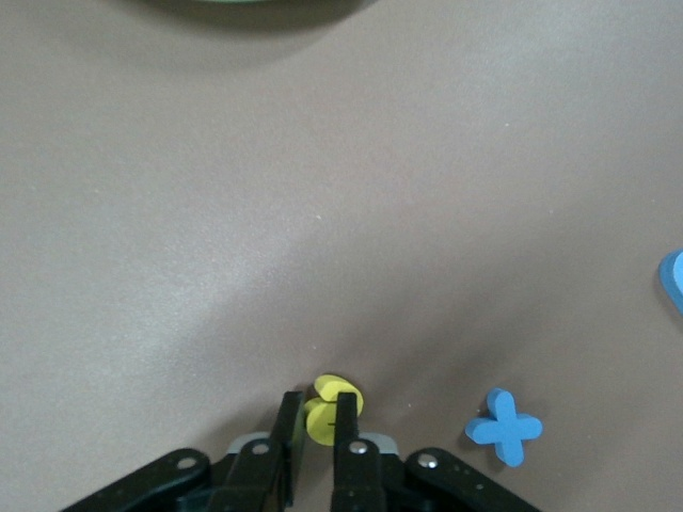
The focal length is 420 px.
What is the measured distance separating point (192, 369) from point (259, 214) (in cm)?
6.7

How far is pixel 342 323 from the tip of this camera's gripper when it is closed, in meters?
0.038

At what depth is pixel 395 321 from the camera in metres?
0.174

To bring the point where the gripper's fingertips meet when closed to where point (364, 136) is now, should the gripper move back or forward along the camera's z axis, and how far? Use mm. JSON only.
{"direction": "forward", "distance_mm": 19}

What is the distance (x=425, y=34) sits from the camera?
0.194 metres

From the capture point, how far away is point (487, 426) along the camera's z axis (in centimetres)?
16.7

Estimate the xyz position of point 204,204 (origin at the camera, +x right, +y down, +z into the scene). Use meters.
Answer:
(-0.058, -0.023, 0.171)

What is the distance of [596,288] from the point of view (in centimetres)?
18.8

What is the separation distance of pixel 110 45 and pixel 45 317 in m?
0.116

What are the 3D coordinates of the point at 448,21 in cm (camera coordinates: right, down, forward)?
(5.0, -11.4, 19.6)

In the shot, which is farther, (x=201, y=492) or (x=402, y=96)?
(x=402, y=96)

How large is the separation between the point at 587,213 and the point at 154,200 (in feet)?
0.634

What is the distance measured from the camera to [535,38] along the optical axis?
201 mm

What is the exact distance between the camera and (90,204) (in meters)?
0.165

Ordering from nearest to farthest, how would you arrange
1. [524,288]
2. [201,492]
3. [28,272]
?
[201,492] → [28,272] → [524,288]

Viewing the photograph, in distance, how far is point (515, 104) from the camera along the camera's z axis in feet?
0.640

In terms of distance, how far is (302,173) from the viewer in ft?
0.583

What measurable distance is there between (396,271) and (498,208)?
0.185ft

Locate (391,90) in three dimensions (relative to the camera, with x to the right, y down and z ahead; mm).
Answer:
(21, -78, 188)

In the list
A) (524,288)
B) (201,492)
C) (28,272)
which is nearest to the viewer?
(201,492)

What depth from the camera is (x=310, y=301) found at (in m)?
0.171

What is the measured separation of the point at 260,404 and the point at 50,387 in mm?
79

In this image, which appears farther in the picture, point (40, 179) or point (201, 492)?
point (40, 179)

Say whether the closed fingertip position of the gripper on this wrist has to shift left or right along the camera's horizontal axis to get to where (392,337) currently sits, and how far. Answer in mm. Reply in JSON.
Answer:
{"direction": "right", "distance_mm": 30}

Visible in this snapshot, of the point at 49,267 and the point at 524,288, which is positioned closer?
the point at 49,267

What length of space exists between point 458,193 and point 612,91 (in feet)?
0.325

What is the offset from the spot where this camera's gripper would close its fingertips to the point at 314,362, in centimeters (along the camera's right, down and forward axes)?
(-0.2, -2.1, 0.4)
